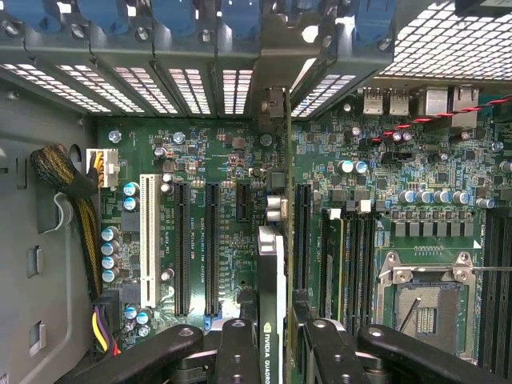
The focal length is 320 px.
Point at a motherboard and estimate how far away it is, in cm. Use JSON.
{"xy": [388, 219], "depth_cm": 22.6}
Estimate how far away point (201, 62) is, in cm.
11.1
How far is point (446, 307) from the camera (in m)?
0.23
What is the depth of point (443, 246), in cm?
23.0
